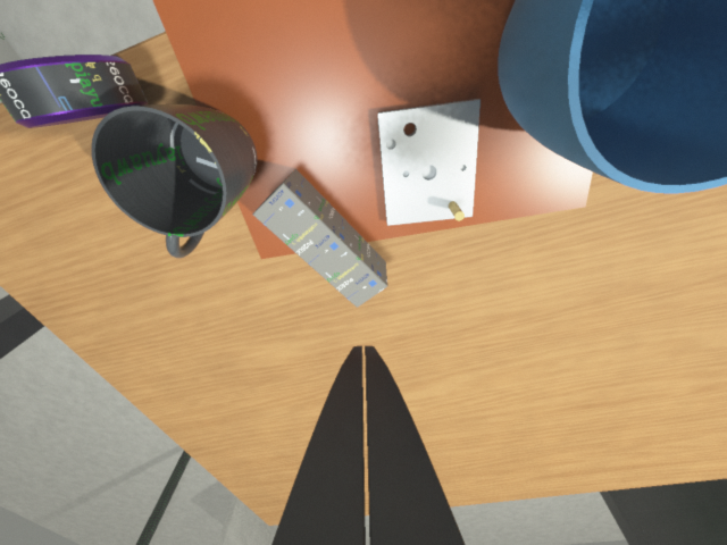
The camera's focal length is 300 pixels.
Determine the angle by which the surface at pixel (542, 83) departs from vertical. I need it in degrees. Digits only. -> 1
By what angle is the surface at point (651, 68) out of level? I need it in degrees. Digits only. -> 73
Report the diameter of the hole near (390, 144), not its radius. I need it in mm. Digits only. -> 9
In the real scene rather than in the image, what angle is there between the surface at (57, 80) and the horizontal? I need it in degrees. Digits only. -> 32
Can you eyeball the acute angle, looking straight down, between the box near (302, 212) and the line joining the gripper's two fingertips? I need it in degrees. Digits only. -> 49
